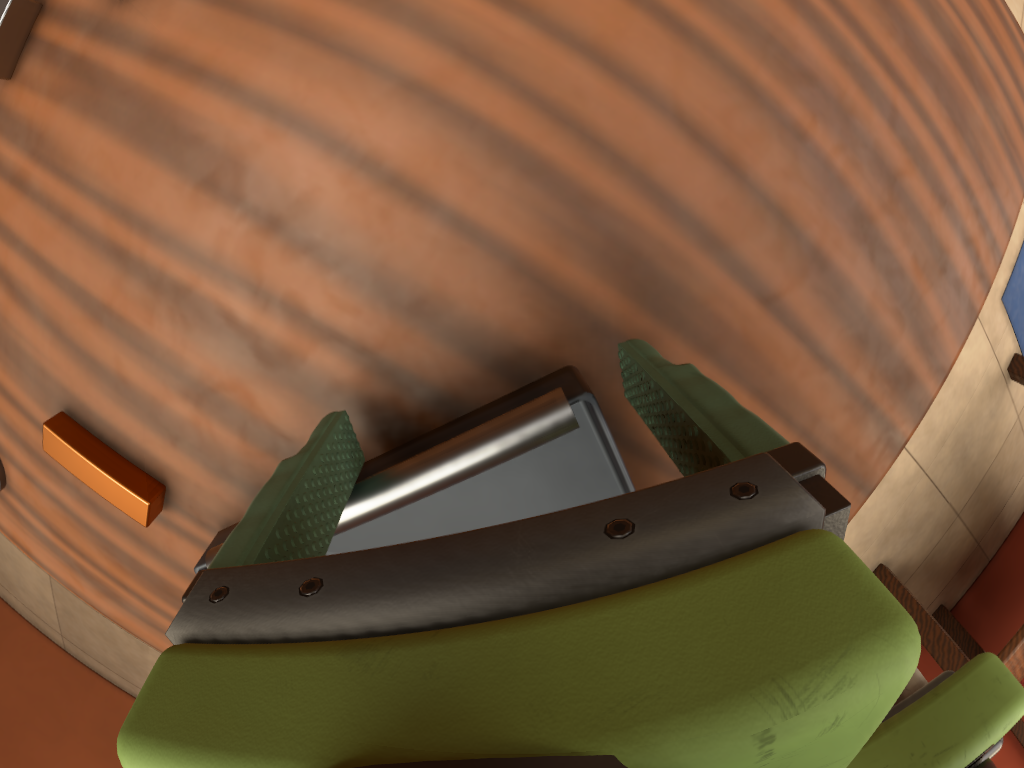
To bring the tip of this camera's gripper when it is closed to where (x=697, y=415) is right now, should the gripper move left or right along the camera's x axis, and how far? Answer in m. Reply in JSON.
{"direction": "right", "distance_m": 0.058}

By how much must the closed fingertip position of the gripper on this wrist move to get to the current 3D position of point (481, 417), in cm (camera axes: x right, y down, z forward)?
(-0.2, 0.6, 1.0)

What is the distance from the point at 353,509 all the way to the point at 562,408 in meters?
0.087

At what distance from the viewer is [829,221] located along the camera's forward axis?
187mm

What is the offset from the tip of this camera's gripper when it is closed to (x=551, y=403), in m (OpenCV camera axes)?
(0.024, -0.001, -0.025)

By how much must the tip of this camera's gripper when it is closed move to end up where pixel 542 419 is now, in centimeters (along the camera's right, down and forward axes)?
(2.1, 0.4, -2.6)

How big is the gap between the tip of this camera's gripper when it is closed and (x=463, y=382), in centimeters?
2.3

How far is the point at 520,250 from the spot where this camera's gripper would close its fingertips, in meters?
0.064

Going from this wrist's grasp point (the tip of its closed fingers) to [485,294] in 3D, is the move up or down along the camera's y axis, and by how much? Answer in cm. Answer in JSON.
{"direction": "up", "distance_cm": 4.5}

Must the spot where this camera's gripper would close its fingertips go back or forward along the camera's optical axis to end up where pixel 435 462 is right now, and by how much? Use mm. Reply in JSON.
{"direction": "back", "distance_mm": 21}

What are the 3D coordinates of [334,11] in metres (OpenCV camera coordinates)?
(-0.074, -0.155, 0.143)

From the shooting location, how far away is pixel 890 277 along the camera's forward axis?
199mm

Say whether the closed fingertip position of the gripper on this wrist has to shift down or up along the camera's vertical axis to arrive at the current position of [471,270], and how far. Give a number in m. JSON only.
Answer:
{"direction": "up", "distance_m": 0.054}

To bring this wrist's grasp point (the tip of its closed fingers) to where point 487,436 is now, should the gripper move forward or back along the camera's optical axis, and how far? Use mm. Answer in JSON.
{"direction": "back", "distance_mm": 23}

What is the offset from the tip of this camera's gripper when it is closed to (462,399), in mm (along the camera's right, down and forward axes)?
(-11, -1, 22)

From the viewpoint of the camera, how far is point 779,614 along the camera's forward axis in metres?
0.043

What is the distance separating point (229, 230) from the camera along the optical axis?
172mm

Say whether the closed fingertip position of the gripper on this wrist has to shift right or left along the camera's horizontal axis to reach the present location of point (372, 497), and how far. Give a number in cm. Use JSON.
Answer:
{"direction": "left", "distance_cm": 4.1}
